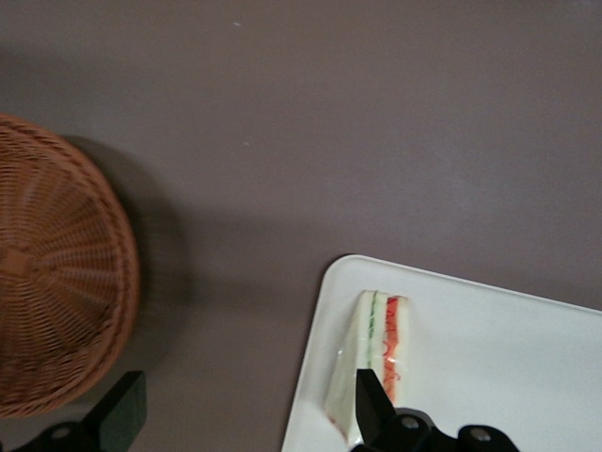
[request] Looking at this photo, what's the depth of the sandwich located at (372, 349) in cm?
[reply] 35
[request] Could you estimate how far the surface at (403, 81) is from the camera in cm?
[reply] 37
[request] So how far away from us is the round reddish-brown wicker basket located at (47, 283) in this picture in cm?
[reply] 38
[request] I want to know how far the cream tray located at (489, 368) is from the camera. Answer in cm.
[reply] 39
[request] How far does the surface at (30, 46) lie from the point of view of this shot in cm?
[reply] 38
[request] Please report the distance between the lens and the surface at (21, 170). Answer in cm.
[reply] 37
